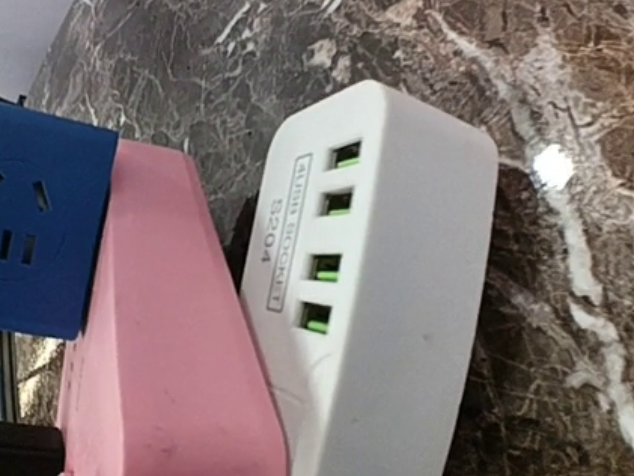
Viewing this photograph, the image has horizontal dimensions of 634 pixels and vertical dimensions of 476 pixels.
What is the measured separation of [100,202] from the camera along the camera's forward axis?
0.420 ft

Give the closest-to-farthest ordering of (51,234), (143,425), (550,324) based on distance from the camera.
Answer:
(143,425)
(550,324)
(51,234)

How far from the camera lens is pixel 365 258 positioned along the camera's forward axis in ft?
0.280

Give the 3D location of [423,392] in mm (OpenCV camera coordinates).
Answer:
(19, 27, 88)

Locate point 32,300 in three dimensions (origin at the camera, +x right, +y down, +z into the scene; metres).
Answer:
(-0.073, 0.016, 0.119)

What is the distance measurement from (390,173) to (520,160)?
0.139 ft

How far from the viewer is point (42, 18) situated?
558mm

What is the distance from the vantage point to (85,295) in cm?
12.8

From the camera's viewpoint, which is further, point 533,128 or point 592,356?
point 533,128

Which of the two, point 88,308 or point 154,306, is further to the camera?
point 88,308

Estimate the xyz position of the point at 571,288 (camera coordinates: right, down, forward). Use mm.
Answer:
(53, 10, 98)

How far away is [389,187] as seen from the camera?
88mm

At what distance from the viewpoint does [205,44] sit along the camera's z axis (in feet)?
0.772

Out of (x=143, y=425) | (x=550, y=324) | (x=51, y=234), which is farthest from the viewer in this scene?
(x=51, y=234)

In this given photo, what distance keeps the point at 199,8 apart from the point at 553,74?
204mm

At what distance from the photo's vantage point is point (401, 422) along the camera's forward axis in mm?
86

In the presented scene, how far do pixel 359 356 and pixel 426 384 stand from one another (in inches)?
0.60

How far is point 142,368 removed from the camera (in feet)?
0.284

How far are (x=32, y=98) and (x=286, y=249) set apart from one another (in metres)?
0.578

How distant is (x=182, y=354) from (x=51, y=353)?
250mm

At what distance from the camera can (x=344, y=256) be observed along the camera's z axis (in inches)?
3.49

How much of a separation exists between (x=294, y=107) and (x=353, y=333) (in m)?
0.111

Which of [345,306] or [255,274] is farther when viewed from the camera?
[255,274]
